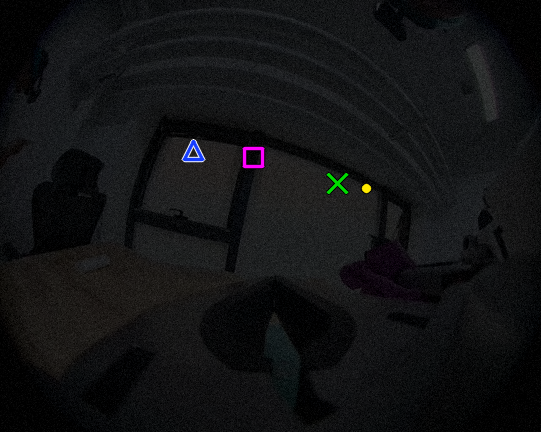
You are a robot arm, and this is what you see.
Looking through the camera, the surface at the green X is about 1.22 meters away.
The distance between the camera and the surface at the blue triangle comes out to 0.88 meters.
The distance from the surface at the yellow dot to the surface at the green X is 0.48 meters.
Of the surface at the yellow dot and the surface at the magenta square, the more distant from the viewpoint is the surface at the yellow dot.
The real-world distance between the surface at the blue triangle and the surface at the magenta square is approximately 0.51 meters.
